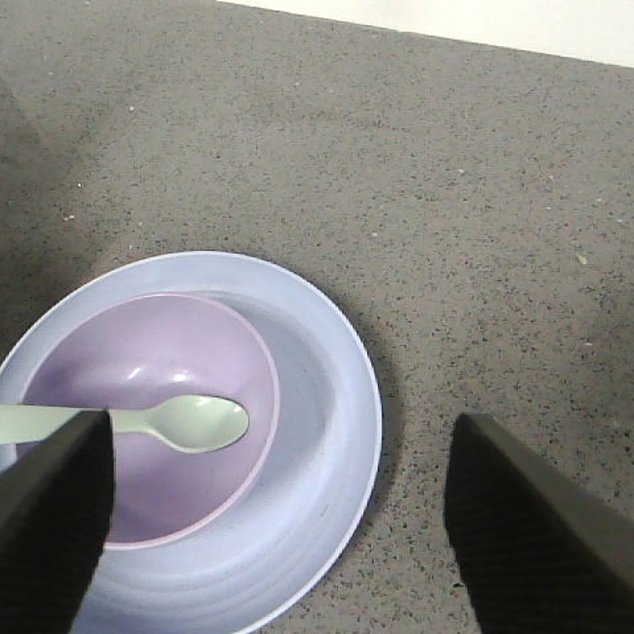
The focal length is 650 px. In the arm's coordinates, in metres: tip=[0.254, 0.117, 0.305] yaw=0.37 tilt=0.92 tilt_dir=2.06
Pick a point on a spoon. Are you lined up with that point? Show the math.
Spoon: at (193, 423)
Where the gripper would land if it went straight down: (348, 602)
Error right in the picture ≈ -0.080 m
Error up in the picture ≈ 0.087 m
Picture right, in the arm's axes = (cos(yaw), sin(yaw)) = (cos(0.37), sin(0.37)) = (0.932, 0.362)
Picture up, in the arm's axes = (-sin(yaw), cos(yaw)) = (-0.362, 0.932)
Move = error right * picture right + error up * picture up = -0.080 * (0.932, 0.362) + 0.087 * (-0.362, 0.932) = (-0.106, 0.052) m
Target = tip + move = (0.254, 0.117) + (-0.106, 0.052) = (0.148, 0.169) m
Length of the move = sqrt((-0.106)^2 + 0.052^2) = 0.118 m
Lined up (within 0.02 m)? 0.118 >= 0.02, so no
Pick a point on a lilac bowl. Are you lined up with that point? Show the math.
Lilac bowl: at (155, 349)
Where the gripper would land if it went straight down: (348, 602)
Error right in the picture ≈ -0.106 m
Error up in the picture ≈ 0.131 m
Picture right, in the arm's axes = (cos(yaw), sin(yaw)) = (cos(0.37), sin(0.37)) = (0.932, 0.362)
Picture up, in the arm's axes = (-sin(yaw), cos(yaw)) = (-0.362, 0.932)
Move = error right * picture right + error up * picture up = -0.106 * (0.932, 0.362) + 0.131 * (-0.362, 0.932) = (-0.146, 0.084) m
Target = tip + move = (0.254, 0.117) + (-0.146, 0.084) = (0.108, 0.201) m
Length of the move = sqrt((-0.146)^2 + 0.084^2) = 0.168 m
Lined up (within 0.02 m)? 0.168 >= 0.02, so no
